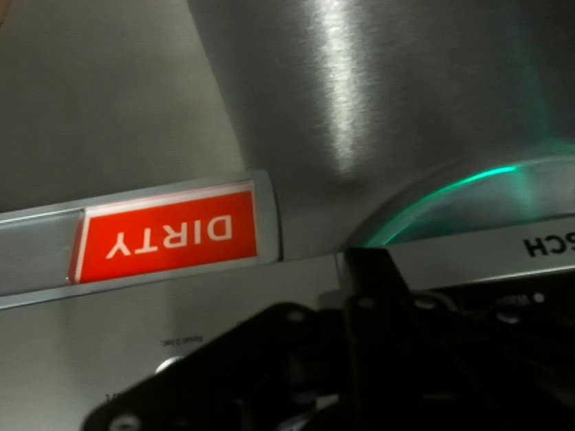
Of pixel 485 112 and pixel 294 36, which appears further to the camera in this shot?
pixel 294 36

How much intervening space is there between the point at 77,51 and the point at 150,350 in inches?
8.86

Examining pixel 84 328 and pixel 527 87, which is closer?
pixel 84 328

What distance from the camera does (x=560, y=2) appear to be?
0.288m

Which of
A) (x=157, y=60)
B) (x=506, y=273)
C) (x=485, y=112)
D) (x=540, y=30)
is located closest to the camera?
(x=506, y=273)

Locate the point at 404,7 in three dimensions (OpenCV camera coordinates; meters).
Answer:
(0.069, -0.123, 0.303)

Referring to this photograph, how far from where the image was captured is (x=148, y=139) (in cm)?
26.1

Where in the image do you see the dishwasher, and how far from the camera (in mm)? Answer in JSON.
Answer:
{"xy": [269, 118], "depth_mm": 259}

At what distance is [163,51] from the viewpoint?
30.6 cm

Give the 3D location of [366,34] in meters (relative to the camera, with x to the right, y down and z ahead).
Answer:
(0.045, -0.103, 0.292)

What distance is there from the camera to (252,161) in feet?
0.796

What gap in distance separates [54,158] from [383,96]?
0.173 meters

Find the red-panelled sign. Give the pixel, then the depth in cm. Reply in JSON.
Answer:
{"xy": [81, 252], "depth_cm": 21.4}

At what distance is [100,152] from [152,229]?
68 mm

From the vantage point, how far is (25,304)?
199 mm

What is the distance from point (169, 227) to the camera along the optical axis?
0.712ft

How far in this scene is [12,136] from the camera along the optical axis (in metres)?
0.276

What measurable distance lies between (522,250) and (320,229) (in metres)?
0.077

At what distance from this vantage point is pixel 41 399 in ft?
0.573
